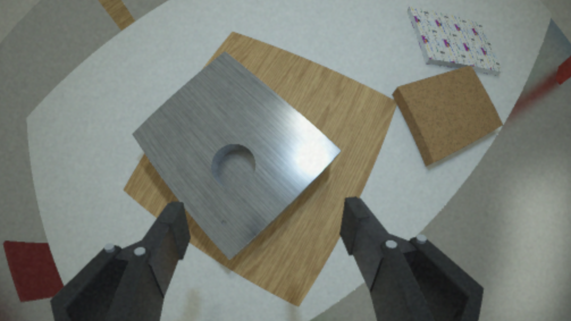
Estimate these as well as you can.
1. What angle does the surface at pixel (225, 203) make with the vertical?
90°
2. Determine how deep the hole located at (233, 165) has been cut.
27 millimetres
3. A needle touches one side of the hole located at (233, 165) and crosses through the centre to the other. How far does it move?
54 millimetres
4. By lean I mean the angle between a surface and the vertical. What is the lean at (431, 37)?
90°
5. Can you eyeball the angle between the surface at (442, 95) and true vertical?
90°
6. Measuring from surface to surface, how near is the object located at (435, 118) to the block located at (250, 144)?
150 millimetres
